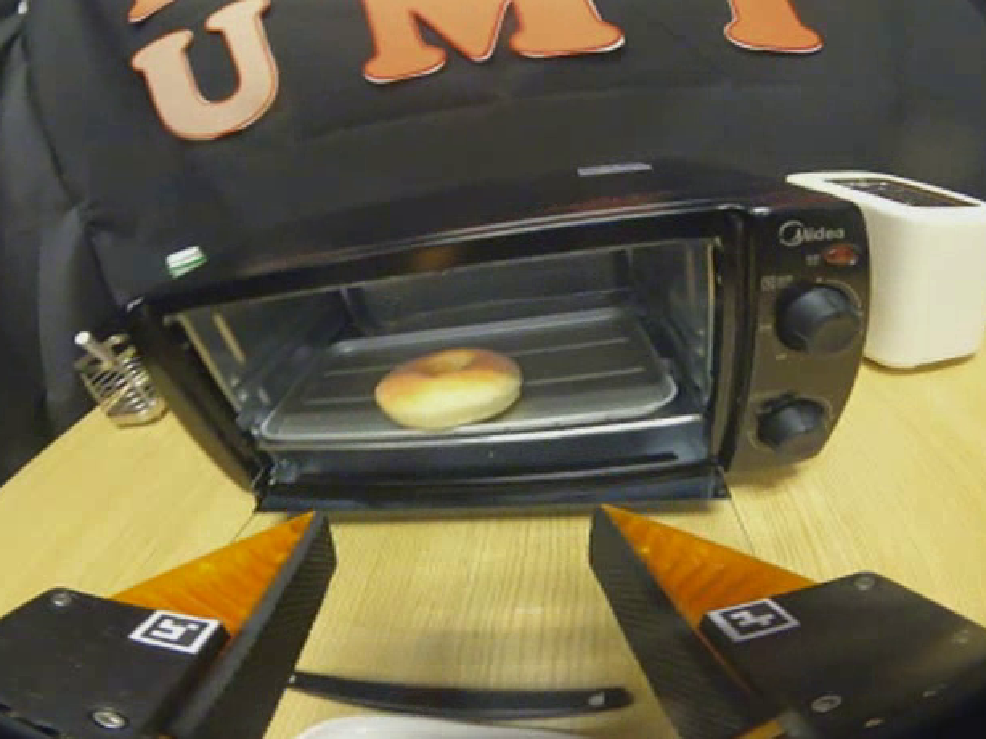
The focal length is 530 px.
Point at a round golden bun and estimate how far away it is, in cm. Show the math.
Position in the image: (448, 387)
Opposite edges: (378, 407), (521, 371)
Apparent span = √((521 - 378)² + (407 - 371)²) = 147 px
Physical span ≈ 7.8 cm
Distance from the camera = focal length × physical span / apparent span = 530 × 7.8 / 147 = 28.1 cm
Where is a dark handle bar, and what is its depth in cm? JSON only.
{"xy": [460, 699], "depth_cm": 18.1}
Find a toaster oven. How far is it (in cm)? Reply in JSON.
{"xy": [522, 342], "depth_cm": 36.0}
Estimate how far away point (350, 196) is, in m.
0.737
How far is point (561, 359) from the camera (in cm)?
32.1
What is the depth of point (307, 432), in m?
0.297
